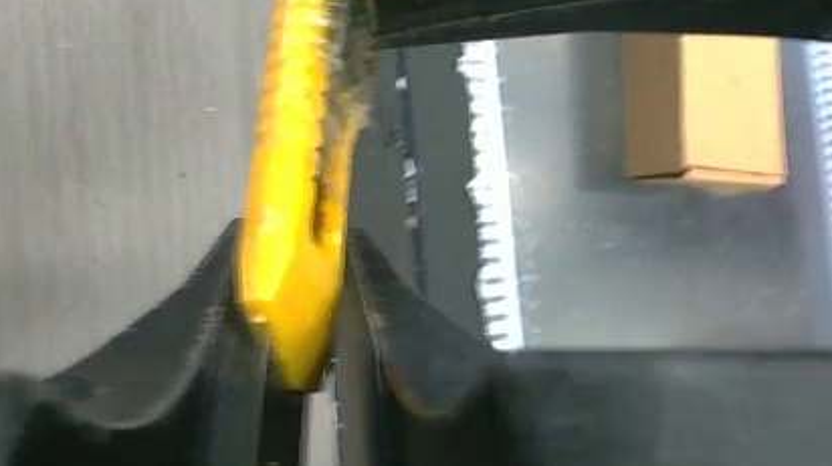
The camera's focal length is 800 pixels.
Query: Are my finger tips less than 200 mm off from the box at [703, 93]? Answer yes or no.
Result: no
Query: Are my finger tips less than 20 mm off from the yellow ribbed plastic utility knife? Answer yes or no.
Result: no
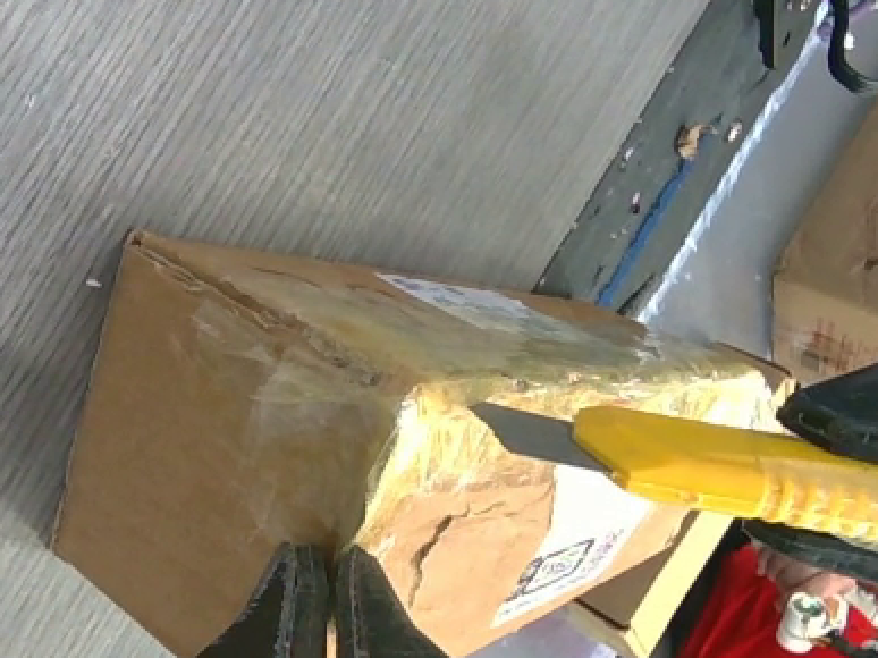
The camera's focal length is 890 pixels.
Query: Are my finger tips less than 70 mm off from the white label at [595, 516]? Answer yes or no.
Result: no
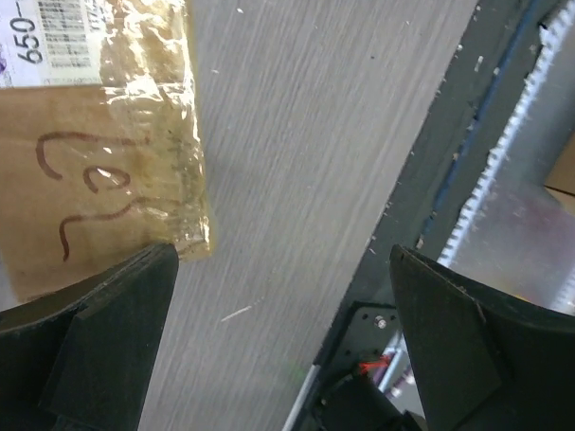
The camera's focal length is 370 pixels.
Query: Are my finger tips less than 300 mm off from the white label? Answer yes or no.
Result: yes
